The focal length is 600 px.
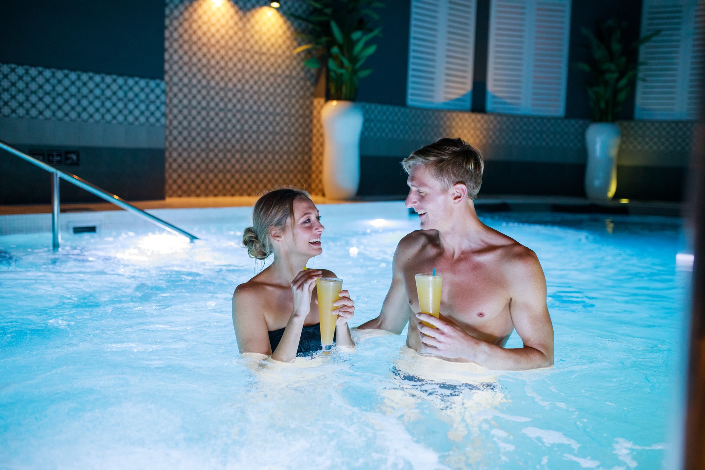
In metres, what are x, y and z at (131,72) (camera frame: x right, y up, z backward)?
(-3.04, 2.23, -8.21)

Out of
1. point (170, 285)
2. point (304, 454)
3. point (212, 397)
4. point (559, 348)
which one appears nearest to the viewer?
point (304, 454)

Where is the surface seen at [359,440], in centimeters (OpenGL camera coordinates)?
(2, -74, -215)

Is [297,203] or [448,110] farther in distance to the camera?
[448,110]

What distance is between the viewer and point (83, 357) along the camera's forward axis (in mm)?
3057

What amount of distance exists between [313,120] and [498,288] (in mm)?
8507

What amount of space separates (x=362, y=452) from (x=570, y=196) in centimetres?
1106

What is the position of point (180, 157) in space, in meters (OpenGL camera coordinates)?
(-2.62, 1.18, -9.06)

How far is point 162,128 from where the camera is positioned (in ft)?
28.3

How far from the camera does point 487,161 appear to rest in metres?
11.7

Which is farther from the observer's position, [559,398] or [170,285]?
[170,285]

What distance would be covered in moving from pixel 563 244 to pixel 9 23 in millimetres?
7176

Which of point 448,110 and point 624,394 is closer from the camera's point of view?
point 624,394

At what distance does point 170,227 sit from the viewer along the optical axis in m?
5.63

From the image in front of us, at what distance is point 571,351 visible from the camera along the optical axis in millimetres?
3420

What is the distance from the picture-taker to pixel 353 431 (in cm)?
222

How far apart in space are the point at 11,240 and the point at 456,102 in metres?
8.08

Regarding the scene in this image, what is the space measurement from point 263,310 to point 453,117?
9.56 meters

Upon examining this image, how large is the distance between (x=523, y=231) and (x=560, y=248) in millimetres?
1025

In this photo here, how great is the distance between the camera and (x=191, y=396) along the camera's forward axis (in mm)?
2592

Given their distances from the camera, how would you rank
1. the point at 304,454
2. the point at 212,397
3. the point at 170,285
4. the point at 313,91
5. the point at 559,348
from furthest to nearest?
the point at 313,91
the point at 170,285
the point at 559,348
the point at 212,397
the point at 304,454

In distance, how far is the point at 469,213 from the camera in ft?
7.40

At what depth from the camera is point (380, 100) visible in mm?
10406
